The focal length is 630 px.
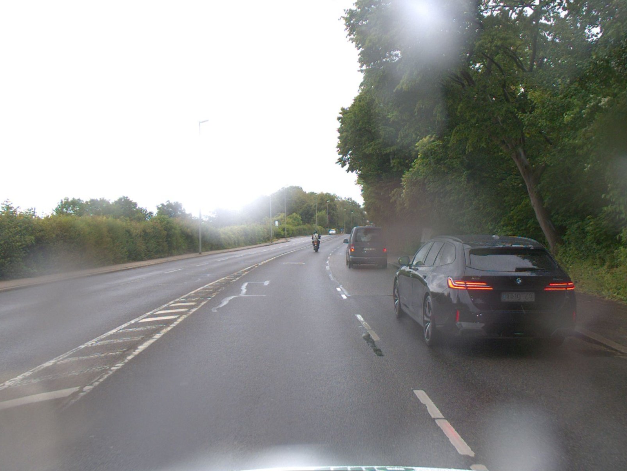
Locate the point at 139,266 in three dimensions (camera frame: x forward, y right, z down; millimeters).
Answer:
(32933, -8955, 1530)

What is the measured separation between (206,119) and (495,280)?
151 ft

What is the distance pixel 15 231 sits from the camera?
23.8 meters

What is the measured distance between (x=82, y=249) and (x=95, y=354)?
24408mm

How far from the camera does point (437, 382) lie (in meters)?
7.46

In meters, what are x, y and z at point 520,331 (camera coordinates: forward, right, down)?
(7.41, 2.44, 1.08)

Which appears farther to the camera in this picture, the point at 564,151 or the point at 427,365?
the point at 564,151

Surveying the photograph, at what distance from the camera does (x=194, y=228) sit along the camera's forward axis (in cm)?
5467

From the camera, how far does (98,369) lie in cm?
714

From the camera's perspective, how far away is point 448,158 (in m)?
25.0

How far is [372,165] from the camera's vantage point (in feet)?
154

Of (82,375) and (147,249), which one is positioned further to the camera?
(147,249)

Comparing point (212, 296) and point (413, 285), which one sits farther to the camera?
point (212, 296)

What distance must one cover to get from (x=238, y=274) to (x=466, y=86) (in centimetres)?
994

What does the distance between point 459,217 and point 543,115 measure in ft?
42.1

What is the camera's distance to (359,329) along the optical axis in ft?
33.6

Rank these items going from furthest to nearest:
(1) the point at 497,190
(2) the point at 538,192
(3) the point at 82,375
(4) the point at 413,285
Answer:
(1) the point at 497,190
(2) the point at 538,192
(4) the point at 413,285
(3) the point at 82,375

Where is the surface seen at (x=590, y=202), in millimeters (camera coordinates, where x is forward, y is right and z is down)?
(18223, 8068, -909)

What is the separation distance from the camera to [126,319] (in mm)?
11105

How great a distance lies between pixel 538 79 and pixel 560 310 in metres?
9.09

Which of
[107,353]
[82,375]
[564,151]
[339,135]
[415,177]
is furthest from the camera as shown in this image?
[339,135]

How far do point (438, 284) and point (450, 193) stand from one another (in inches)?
790

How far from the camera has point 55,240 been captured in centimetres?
2788
